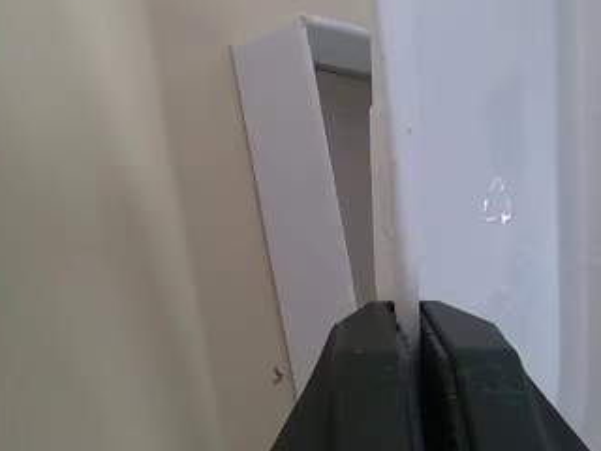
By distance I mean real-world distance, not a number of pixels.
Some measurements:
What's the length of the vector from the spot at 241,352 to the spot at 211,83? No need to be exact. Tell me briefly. I'd say 6cm.
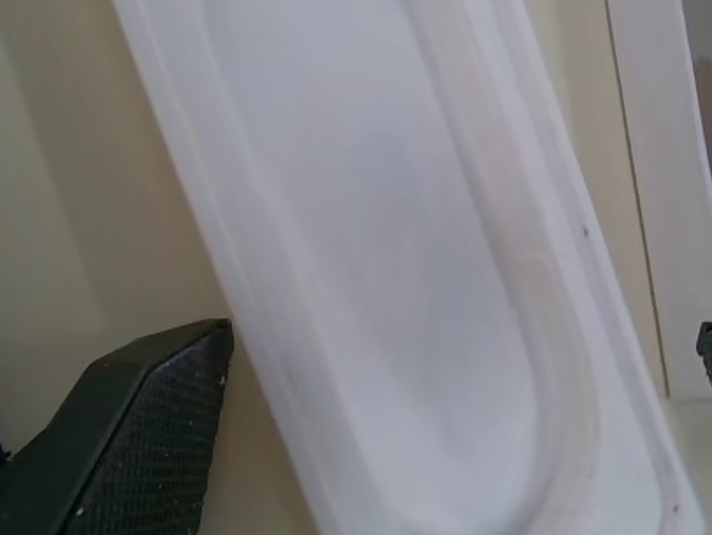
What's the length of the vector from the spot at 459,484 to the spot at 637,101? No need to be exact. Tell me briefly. I'd say 12cm.
